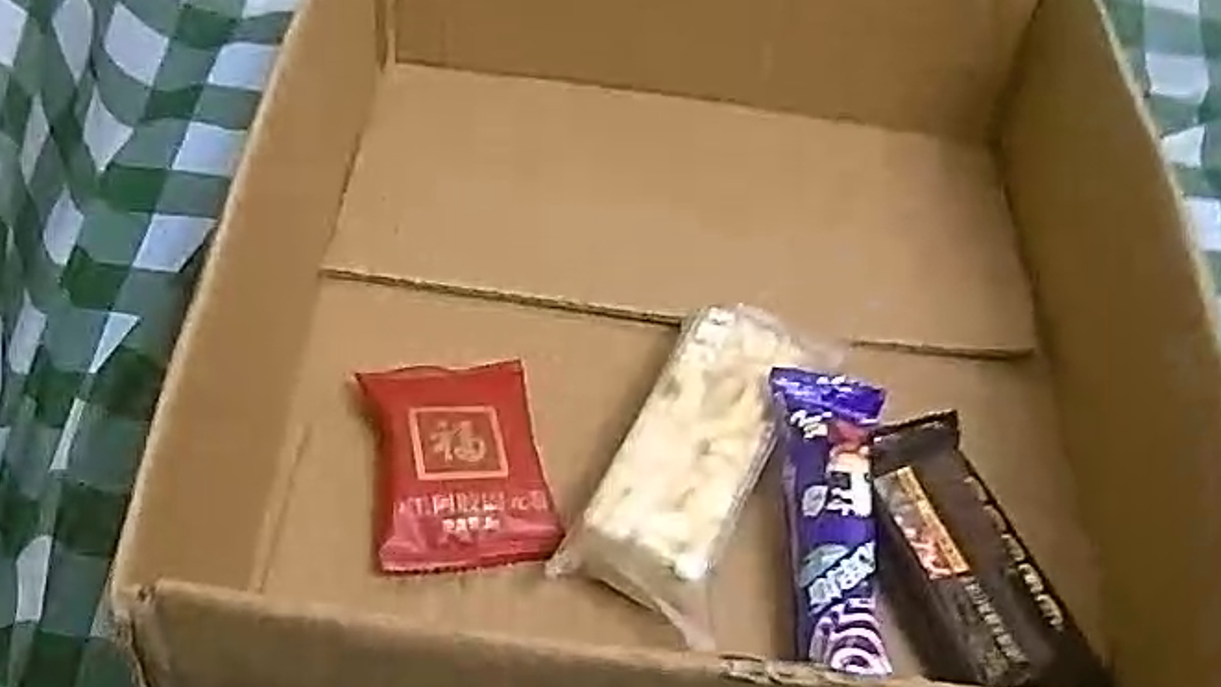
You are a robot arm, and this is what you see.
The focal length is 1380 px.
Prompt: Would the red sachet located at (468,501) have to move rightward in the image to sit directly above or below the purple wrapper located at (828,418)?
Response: yes

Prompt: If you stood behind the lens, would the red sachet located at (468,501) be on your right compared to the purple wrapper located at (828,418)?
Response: no

